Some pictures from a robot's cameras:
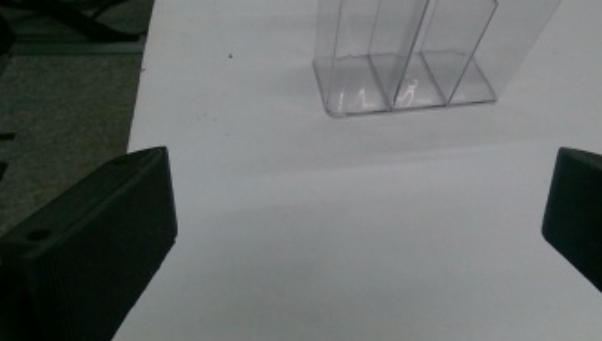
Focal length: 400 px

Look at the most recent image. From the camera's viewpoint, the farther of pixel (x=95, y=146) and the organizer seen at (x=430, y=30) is pixel (x=95, y=146).
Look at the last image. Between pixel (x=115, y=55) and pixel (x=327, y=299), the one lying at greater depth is pixel (x=115, y=55).
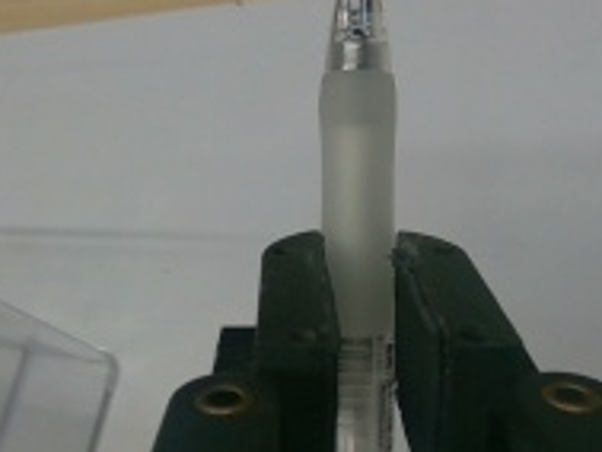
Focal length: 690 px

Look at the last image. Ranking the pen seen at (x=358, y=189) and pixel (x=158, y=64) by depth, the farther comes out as pixel (x=158, y=64).
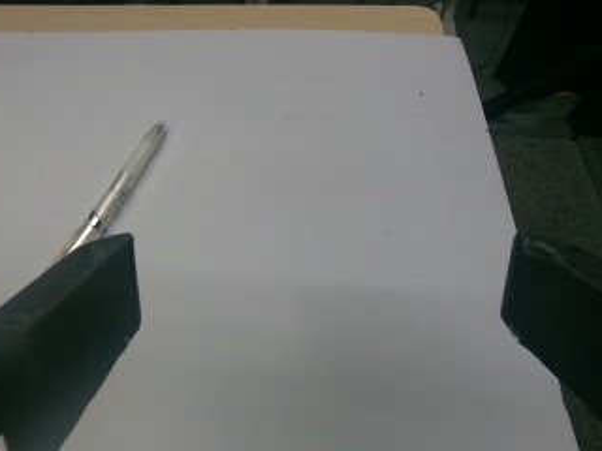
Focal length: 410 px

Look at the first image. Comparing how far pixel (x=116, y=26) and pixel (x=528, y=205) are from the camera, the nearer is pixel (x=528, y=205).
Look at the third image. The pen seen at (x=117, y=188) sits 243 mm from the camera.
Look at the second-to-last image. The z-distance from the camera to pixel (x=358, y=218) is 84 mm.
